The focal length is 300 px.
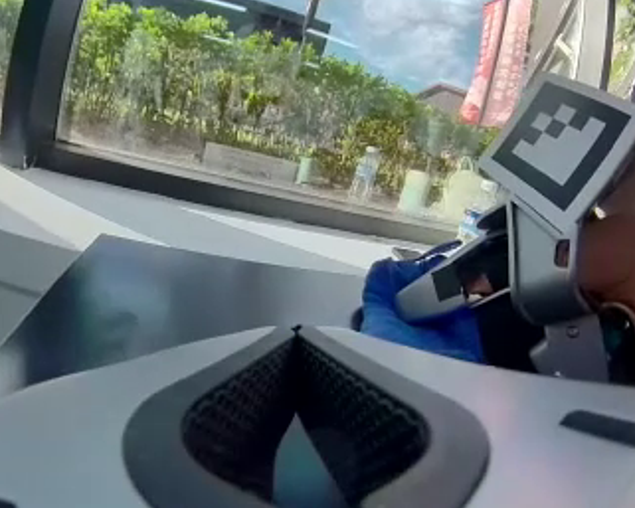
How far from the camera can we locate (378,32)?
645 millimetres

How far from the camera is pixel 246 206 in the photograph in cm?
67.3

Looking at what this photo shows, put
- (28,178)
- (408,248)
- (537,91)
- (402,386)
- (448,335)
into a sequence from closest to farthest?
(402,386) < (537,91) < (448,335) < (28,178) < (408,248)

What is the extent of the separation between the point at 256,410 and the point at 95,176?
0.682 m

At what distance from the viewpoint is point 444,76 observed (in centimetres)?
75.3

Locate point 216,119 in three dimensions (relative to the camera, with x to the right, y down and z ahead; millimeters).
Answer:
(-245, -320, 647)

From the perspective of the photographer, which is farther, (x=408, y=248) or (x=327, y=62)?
(x=408, y=248)

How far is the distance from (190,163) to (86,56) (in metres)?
0.375

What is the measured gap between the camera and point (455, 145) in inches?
34.29

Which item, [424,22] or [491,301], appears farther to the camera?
[424,22]

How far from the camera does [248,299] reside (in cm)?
22.4

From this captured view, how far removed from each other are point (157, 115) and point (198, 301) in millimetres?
612

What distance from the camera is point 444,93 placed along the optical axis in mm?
779

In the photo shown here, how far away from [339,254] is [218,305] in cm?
43.4

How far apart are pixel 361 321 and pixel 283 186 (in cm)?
59.2

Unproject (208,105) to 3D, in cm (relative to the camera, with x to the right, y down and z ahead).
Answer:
(-26.1, -34.9, 62.6)

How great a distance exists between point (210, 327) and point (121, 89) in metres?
0.681

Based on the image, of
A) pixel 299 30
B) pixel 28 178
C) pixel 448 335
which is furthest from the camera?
pixel 299 30

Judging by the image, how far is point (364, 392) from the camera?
0.082 metres

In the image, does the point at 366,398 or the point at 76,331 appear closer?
the point at 366,398

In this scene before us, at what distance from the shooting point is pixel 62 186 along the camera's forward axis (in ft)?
1.530

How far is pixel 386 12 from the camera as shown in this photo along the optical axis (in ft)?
2.047

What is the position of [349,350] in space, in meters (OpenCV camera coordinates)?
(0.010, 0.032, 0.099)
